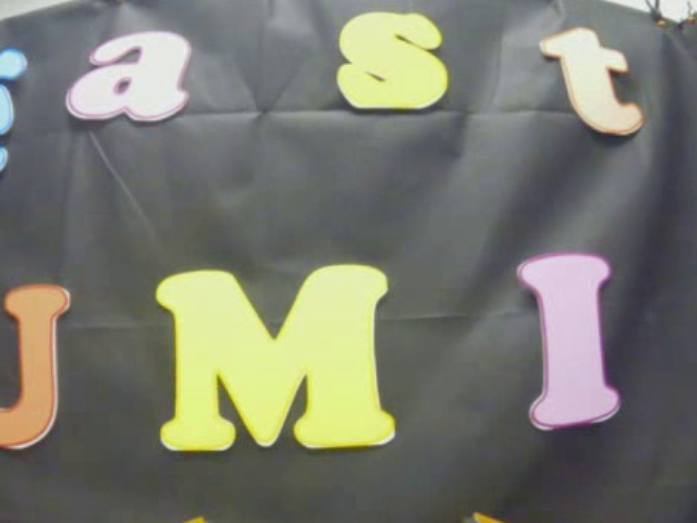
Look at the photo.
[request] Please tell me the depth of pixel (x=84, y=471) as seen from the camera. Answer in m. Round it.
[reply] 0.62 m
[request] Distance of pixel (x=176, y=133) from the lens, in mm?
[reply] 759 mm
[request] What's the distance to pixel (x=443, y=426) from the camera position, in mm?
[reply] 671 mm
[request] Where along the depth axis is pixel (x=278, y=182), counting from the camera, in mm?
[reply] 755 mm
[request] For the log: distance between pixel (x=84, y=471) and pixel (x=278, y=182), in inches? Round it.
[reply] 24 in
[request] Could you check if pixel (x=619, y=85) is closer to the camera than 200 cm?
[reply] Yes
